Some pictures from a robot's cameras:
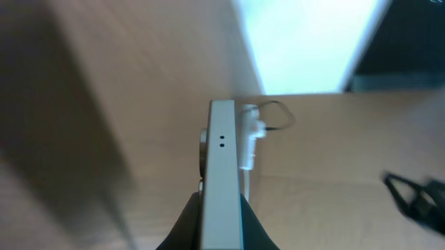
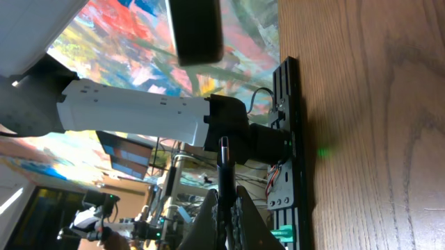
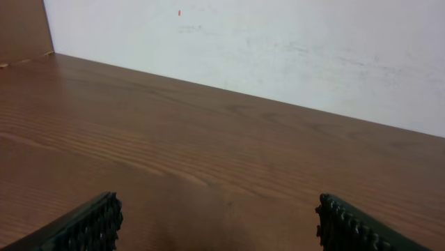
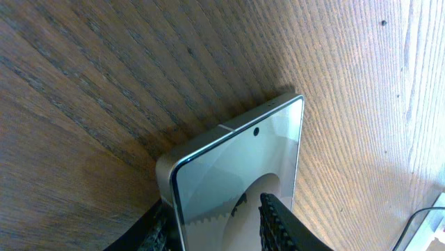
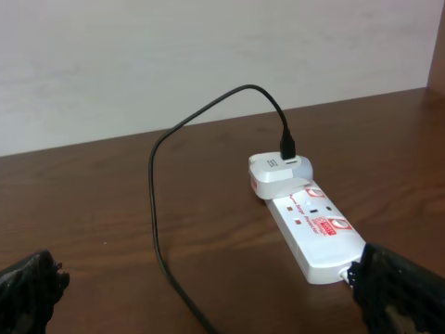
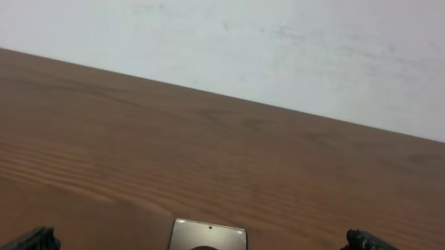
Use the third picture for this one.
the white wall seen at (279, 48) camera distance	55cm.
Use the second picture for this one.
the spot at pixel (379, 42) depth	29cm.
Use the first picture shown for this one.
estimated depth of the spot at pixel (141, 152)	24cm.
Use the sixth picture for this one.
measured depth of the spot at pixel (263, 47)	58cm.
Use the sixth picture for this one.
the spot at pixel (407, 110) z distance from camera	62cm.
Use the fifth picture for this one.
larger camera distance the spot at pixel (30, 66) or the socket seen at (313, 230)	The spot at pixel (30, 66).
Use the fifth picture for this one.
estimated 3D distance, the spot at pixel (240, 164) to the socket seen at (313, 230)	18cm.
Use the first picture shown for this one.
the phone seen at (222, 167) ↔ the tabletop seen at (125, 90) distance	17cm.
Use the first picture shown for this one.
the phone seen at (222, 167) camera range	8cm.
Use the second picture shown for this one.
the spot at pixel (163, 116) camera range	31cm.
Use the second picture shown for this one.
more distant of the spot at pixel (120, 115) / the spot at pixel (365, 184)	The spot at pixel (120, 115).
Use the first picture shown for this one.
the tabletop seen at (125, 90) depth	21cm.
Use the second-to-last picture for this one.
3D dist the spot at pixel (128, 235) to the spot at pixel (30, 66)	38cm.
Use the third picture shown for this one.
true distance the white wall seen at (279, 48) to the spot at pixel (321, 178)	33cm.
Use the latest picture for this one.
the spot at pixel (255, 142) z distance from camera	48cm.
